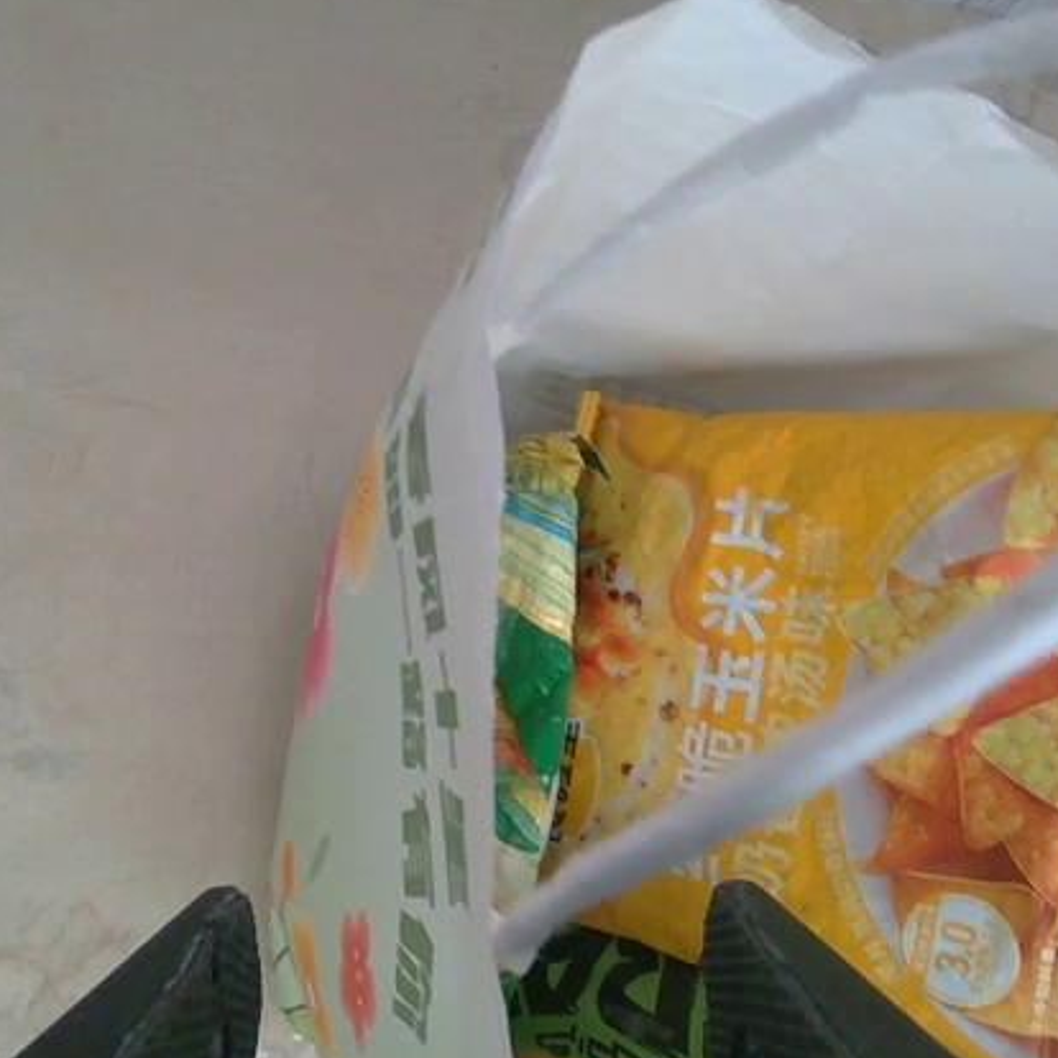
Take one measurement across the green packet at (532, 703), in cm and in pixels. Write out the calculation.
Physical size ≈ 10.3 cm
Edges: (523, 894), (545, 434)
Size in pixels = √((545 - 523)² + (894 - 434)²) = 461 px
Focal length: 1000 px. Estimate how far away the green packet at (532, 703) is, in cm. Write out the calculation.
Distance = focal length × physical size / size in pixels = 1000 × 10.3 / 461 = 22.3 cm
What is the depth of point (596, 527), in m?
0.248
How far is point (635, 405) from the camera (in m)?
0.253
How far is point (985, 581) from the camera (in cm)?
19.4
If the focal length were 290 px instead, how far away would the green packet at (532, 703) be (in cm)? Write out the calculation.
Distance = focal length × physical size / size in pixels = 290 × 10.3 / 461 = 6.5 cm
